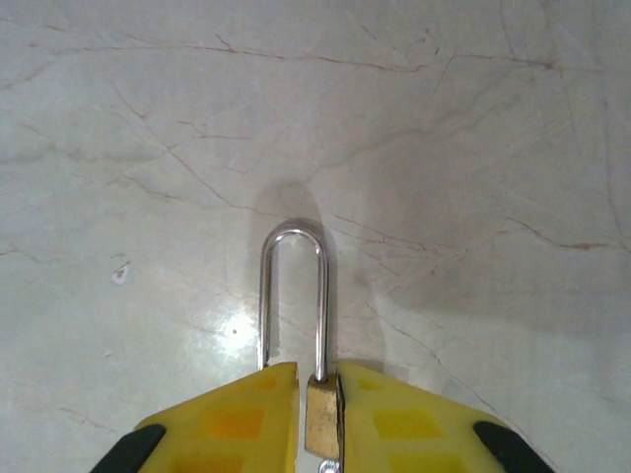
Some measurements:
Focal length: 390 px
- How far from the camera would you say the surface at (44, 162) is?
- From the lens, the surface at (44, 162) is about 5.8 inches away.
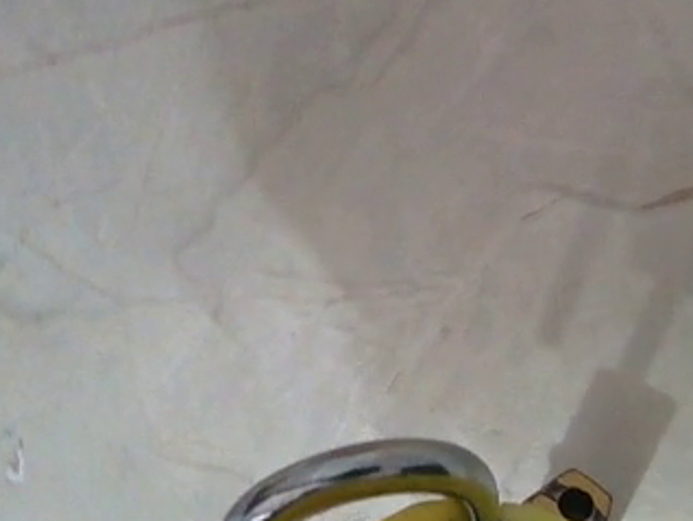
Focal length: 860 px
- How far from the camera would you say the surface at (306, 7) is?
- From the lens, the surface at (306, 7) is about 5.8 inches away.
